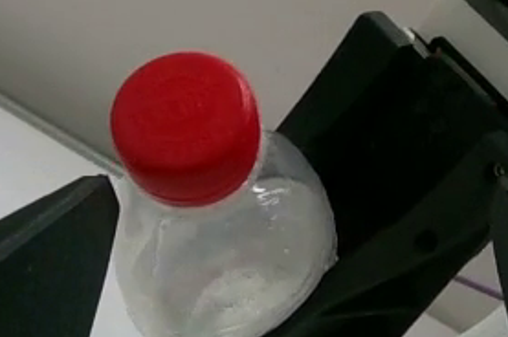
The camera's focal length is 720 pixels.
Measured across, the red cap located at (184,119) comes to 0.032 m.
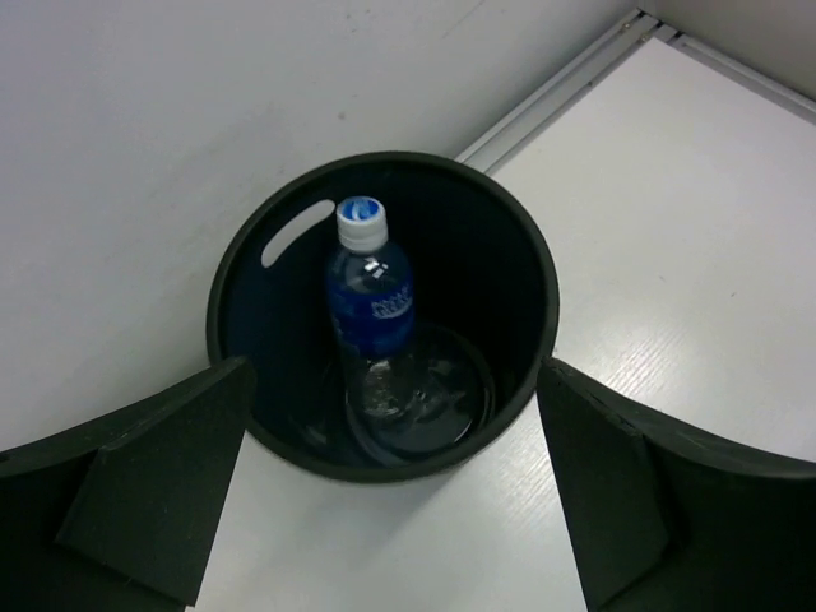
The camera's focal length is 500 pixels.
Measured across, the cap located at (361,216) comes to 0.030 m.
